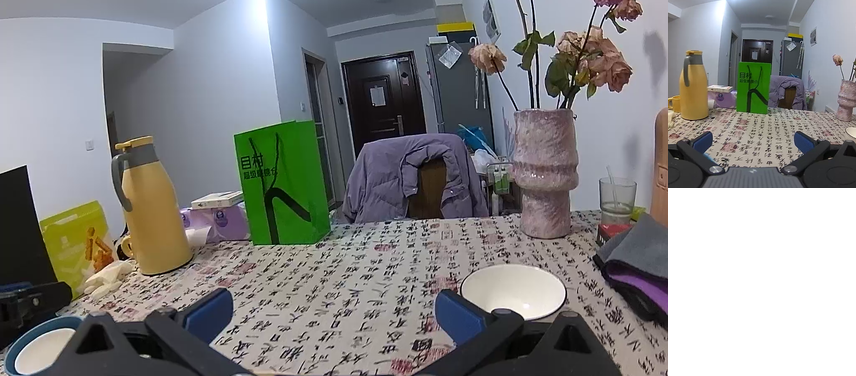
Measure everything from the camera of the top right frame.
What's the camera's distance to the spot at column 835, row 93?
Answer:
around 145.2 cm
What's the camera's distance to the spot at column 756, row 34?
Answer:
around 473.5 cm
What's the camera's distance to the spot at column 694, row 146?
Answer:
around 9.5 cm
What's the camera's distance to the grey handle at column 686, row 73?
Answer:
around 44.4 cm
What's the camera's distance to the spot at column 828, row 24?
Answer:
around 154.5 cm
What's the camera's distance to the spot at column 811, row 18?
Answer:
around 230.4 cm
